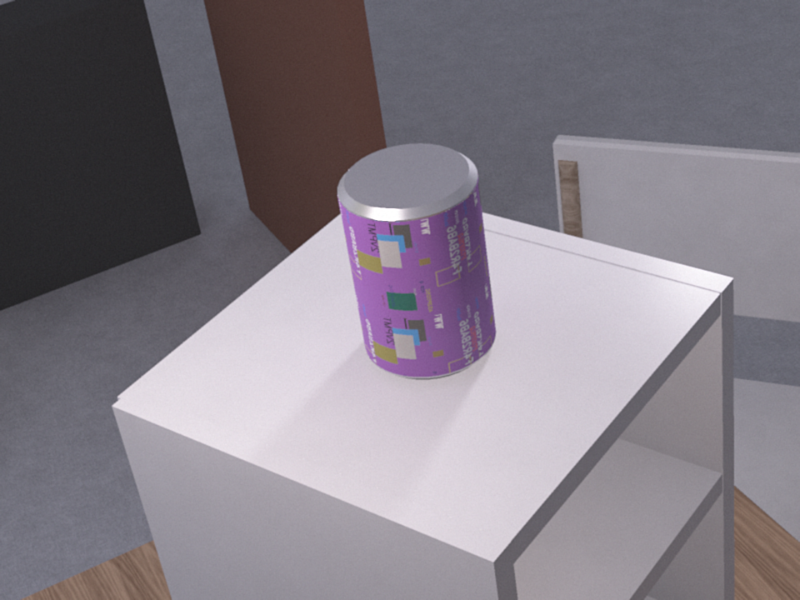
So how far is the can at [418, 260] from the surface at [671, 471] in m? Return JSON.
Answer:
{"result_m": 0.262}
Straight-line distance, the surface at [22, 441] to the surface at [212, 415] in m? Return JSON.
Answer:
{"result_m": 2.353}
Of the two, the can at [418, 260] and the surface at [671, 471], which one is farther back? Return JSON.
Answer:
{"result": "surface at [671, 471]"}
Give an estimate of the distance between the surface at [183, 327] and the surface at [630, 573]. (Unit: m) Return JSON.
Answer:
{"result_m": 2.526}
depth of the surface at [183, 327]
(Unit: m) Return JSON.
Answer:
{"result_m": 3.316}
What's the distance from my viewpoint to the surface at [317, 575] in m? Return JSON.
Answer:
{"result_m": 0.802}
What is the distance between the camera and the surface at [79, 555] in m? Return JSON.
Answer:
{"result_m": 2.762}
